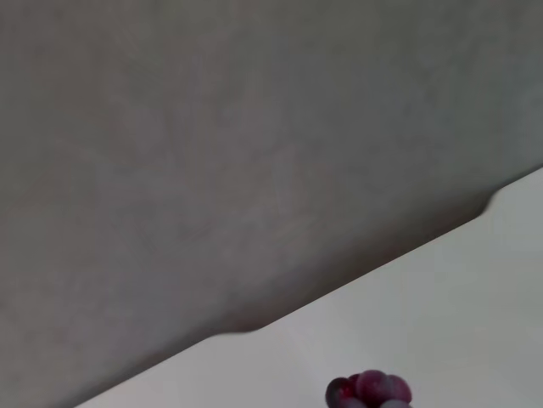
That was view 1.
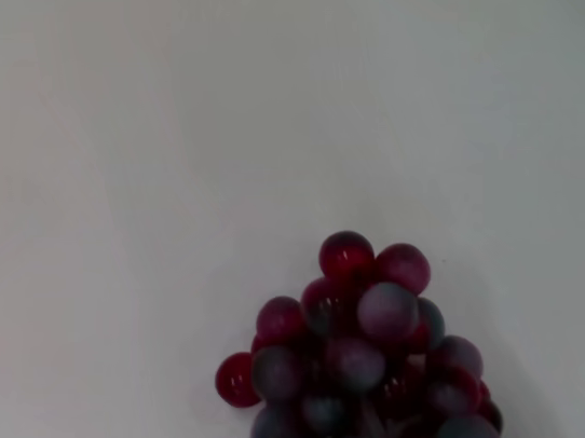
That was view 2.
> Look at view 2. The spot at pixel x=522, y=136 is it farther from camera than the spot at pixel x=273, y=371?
yep
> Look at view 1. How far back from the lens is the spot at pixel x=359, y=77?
It's 19.4 inches away.
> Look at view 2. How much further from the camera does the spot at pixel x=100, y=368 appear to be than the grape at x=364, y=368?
By about 2.5 inches.
